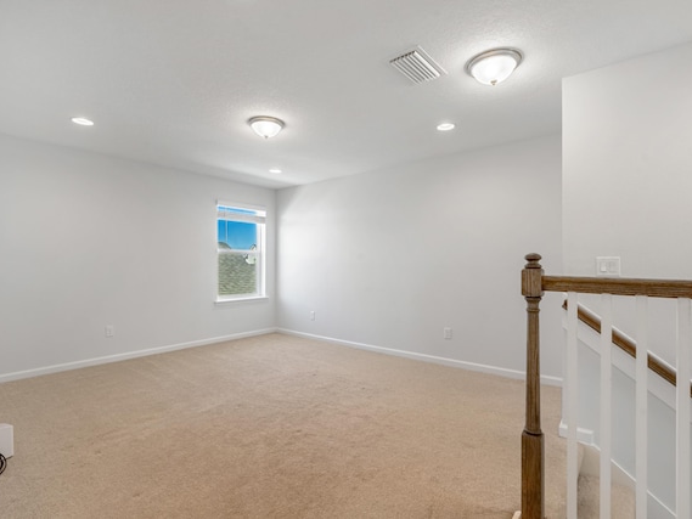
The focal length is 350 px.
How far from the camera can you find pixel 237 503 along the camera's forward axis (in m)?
1.73

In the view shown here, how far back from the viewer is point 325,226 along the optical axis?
5.27 metres

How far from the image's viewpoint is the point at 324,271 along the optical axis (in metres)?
5.28

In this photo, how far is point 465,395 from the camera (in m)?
3.13

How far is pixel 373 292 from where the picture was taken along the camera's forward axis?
4722mm

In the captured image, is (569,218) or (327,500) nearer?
(327,500)

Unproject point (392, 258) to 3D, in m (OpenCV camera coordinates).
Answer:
(0.60, -0.02, 4.55)

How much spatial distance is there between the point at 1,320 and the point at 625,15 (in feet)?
17.6

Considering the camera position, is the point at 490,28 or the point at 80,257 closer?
the point at 490,28

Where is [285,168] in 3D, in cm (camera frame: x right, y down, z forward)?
(-80, -121, 466)

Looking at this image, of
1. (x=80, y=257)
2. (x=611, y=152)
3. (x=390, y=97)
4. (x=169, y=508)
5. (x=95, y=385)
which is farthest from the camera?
(x=80, y=257)

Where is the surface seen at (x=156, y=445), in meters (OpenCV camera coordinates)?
(-1.22, 1.20, 2.26)

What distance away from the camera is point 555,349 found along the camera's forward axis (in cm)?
340

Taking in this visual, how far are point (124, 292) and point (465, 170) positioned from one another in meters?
4.26

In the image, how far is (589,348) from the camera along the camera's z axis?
219 cm

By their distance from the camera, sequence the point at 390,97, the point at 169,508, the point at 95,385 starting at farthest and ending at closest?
the point at 95,385
the point at 390,97
the point at 169,508

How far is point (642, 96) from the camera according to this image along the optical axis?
210cm

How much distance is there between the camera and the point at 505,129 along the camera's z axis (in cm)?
328

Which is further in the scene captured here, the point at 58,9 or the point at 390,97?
the point at 390,97

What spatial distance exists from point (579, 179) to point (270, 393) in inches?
115

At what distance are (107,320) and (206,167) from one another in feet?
7.21

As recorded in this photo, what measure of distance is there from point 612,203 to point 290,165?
11.4 feet

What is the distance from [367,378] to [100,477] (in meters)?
2.28
